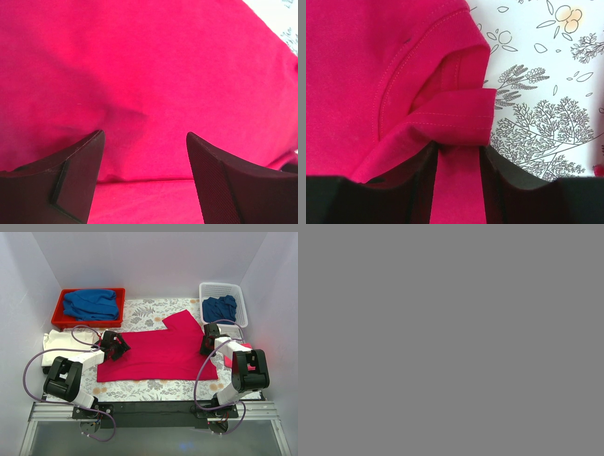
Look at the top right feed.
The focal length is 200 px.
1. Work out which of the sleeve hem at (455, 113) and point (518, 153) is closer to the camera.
sleeve hem at (455, 113)
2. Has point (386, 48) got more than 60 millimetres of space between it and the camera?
Yes.
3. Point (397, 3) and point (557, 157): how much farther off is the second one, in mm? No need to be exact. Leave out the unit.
46
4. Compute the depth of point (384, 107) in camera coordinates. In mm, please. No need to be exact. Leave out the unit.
136
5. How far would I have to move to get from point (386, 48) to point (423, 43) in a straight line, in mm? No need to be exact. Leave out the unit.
24
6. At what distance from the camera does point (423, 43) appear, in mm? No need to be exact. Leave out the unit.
119
